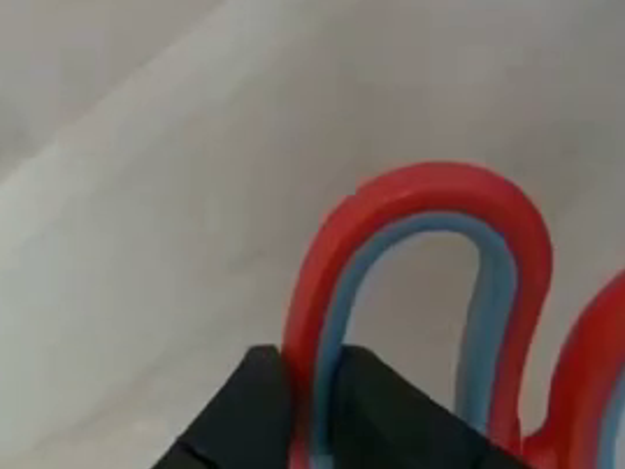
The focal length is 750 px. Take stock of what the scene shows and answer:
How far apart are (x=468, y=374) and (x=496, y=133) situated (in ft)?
0.137

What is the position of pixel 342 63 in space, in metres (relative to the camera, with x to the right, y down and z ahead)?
(0.005, -0.029, 0.130)

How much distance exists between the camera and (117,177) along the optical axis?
13.5 cm

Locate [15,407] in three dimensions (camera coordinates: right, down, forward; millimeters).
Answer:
(-62, 36, 149)

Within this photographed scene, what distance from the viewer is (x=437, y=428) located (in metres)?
0.079

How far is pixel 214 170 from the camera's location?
5.31 inches

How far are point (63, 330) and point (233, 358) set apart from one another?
0.034 m

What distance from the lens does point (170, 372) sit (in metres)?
0.146

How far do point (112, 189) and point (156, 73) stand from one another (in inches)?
0.90

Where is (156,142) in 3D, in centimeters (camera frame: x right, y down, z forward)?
(-2.8, -1.7, 13.4)

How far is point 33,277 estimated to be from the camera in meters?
0.141

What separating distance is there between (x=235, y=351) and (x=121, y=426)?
0.030 meters

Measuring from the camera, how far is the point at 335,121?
133mm

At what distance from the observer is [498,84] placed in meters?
0.131

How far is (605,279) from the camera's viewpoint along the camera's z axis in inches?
5.52

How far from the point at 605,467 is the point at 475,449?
0.241 ft

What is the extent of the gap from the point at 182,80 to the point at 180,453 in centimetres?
7.8

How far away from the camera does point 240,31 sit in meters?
0.128
